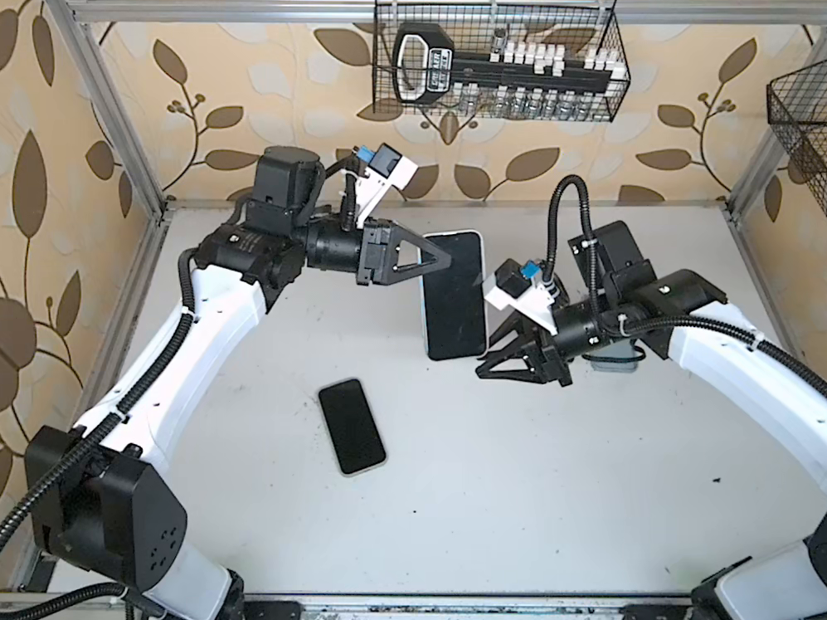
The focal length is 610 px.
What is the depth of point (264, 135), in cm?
113.4
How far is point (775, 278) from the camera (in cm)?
115.3
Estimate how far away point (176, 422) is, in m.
0.47
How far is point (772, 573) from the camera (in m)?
0.56
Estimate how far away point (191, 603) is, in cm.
59.8
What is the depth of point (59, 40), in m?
0.96
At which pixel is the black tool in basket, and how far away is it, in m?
(427, 65), 0.848 m
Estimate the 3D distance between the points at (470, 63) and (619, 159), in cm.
46.9
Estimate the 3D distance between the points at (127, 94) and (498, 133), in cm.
66.5
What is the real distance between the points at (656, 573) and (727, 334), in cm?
44.6
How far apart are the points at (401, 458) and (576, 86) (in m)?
0.59
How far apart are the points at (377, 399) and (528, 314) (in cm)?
37.0
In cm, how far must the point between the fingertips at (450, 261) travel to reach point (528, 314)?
10.2
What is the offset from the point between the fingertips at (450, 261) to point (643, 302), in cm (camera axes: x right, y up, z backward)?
17.8, -4.0, 8.7
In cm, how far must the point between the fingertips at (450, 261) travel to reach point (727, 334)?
27.7
